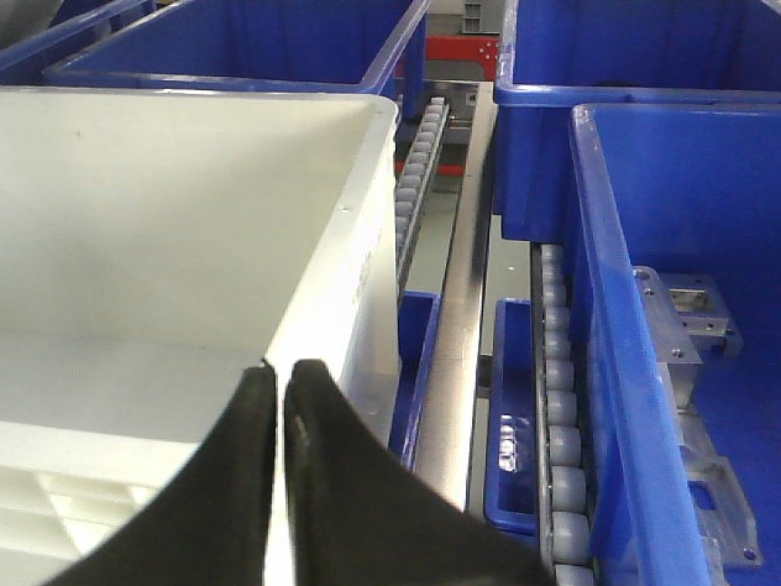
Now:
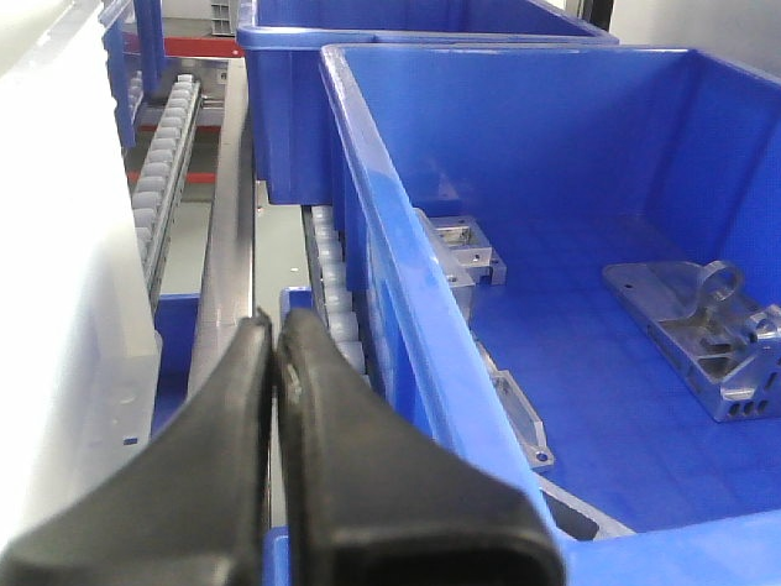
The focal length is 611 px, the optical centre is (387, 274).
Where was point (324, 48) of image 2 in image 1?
[575, 109]
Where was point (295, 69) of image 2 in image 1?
[544, 122]
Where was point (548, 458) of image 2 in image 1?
[756, 557]
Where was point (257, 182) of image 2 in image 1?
[493, 216]
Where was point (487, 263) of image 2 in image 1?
[721, 334]
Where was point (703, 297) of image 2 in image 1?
out of view
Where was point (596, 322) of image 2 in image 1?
out of view
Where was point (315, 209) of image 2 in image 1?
[545, 247]
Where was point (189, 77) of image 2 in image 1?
[441, 99]
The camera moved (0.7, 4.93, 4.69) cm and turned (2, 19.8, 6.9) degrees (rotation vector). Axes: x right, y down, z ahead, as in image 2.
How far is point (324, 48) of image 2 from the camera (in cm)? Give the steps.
Same point in image 1: (575, 109)
Lens distortion: small
Corrected for the turn = (575, 109) rotated by (-2, -19.8, -6.9) degrees = (339, 130)
Shift in y = 130 - 48 = 82 px
Pixels from centre = 130 - 274 = -144 px
Depth = (focal length * move down - pixels from centre * move ahead) / shift = (611 * 4.93 - (-144) * 4.69) / 82 = (3012.23 - (-675.36)) / 82 = 3687.59 / 82 = 45.0 cm
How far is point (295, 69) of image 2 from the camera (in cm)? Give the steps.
Same point in image 1: (544, 122)
Lens distortion: small
Corrected for the turn = (544, 122) rotated by (-2, -19.8, -6.9) degrees = (312, 143)
Shift in y = 143 - 69 = 74 px
Pixels from centre = 143 - 274 = -131 px
Depth = (focal length * move down - pixels from centre * move ahead) / shift = (611 * 4.93 - (-131) * 4.69) / 74 = (3012.23 - (-614.39)) / 74 = 3626.62 / 74 = 49.0 cm
